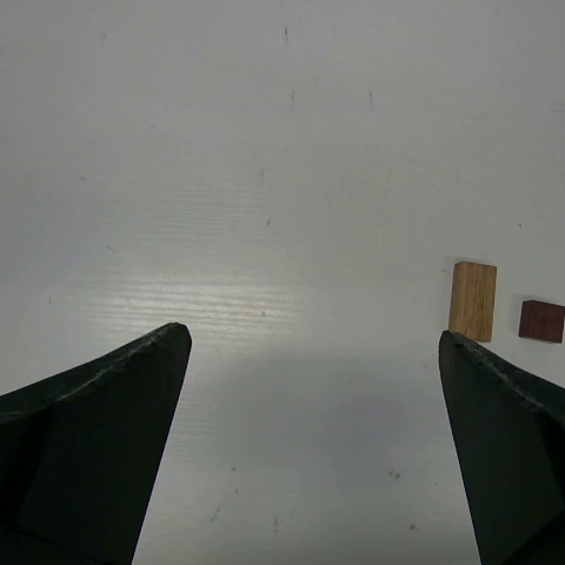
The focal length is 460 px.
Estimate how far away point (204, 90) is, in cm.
36.1
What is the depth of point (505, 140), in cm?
38.8
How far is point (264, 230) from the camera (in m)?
0.353
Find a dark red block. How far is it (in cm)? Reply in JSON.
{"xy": [543, 318], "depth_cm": 35.8}
